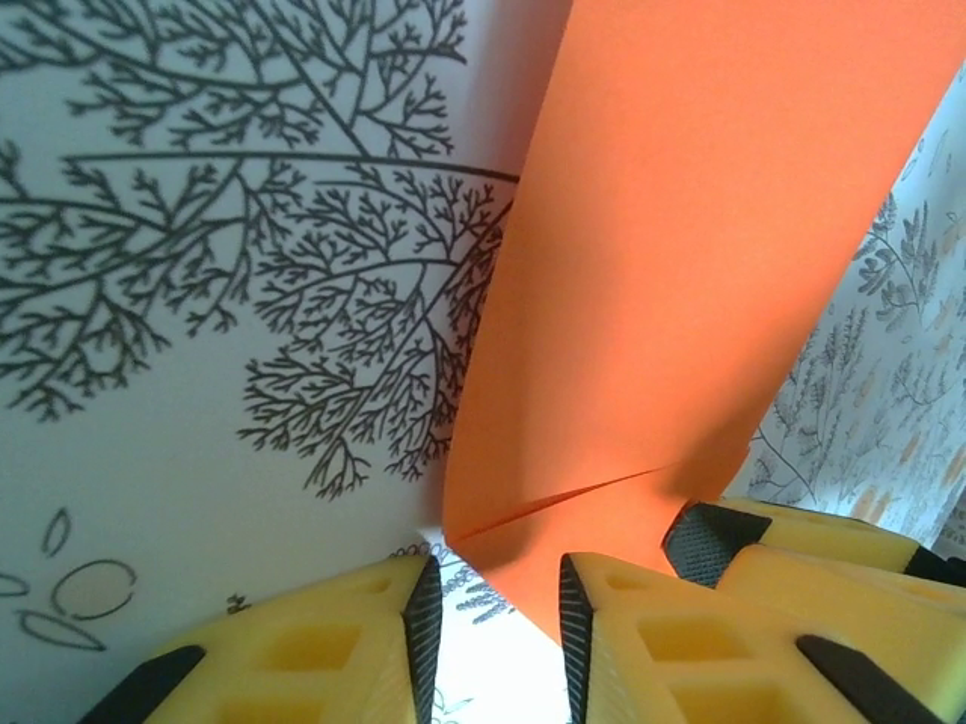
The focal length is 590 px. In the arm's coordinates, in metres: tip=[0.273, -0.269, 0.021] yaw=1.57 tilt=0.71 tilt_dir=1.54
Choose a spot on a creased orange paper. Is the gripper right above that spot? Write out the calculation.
Creased orange paper: at (722, 142)
Where the gripper would land: (479, 560)
Error right in the image: about 0.048 m
Error up in the image: about 0.061 m
Image right, in the arm's axes = (cos(yaw), sin(yaw)) = (cos(1.57), sin(1.57)) = (0.001, 1.000)
Image up, in the arm's axes = (-sin(yaw), cos(yaw)) = (-1.000, 0.001)
Move = error right * image right + error up * image up = 0.048 * (0.001, 1.000) + 0.061 * (-1.000, 0.001) = (-0.061, 0.048) m
Target = tip + move = (0.273, -0.269) + (-0.061, 0.048) = (0.212, -0.221) m
Distance to move = sqrt((-0.061)^2 + 0.048^2) = 0.078 m
Lined up (within 0.02 m)? 0.078 >= 0.02, so no
